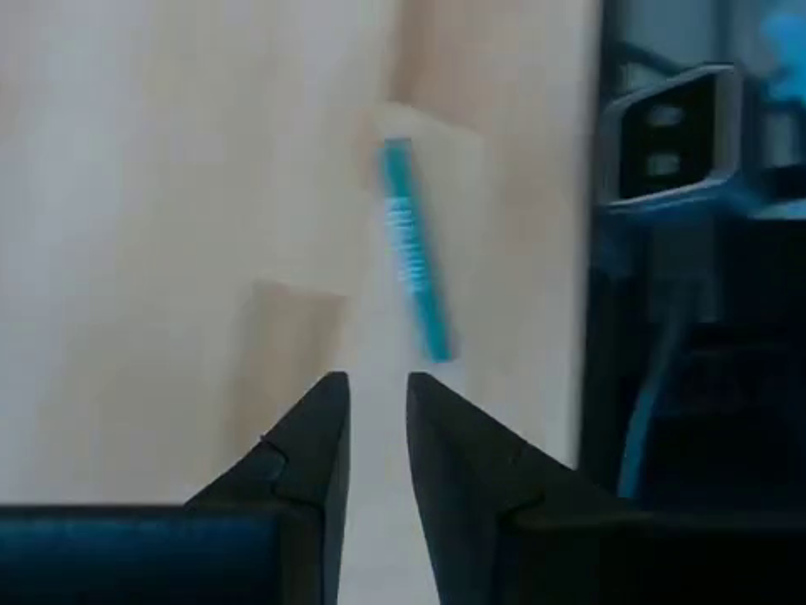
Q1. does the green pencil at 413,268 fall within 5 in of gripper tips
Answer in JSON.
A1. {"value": true}

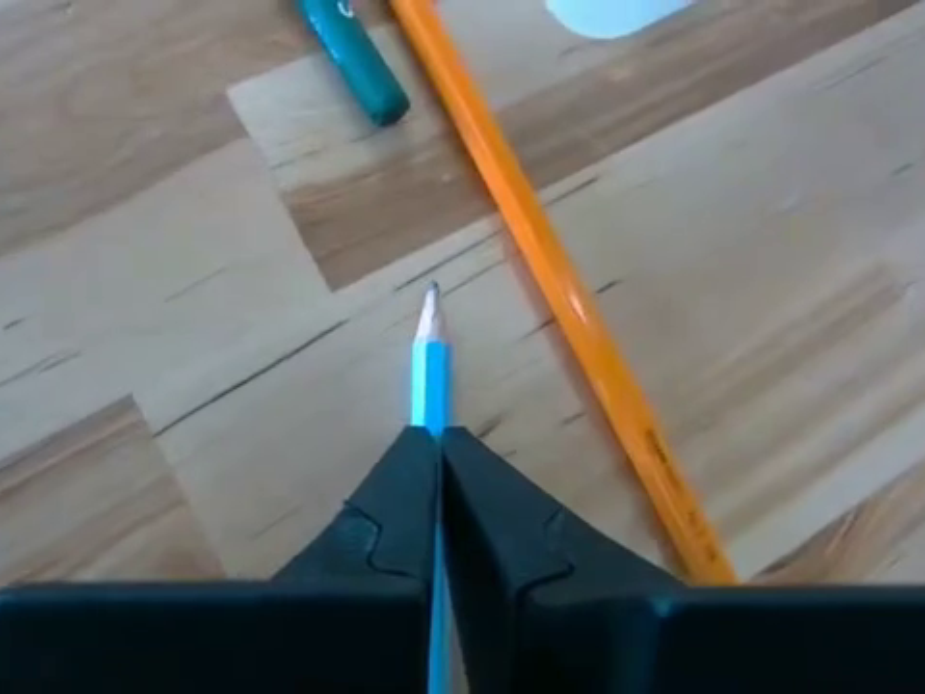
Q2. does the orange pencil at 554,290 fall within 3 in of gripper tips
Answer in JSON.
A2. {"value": true}

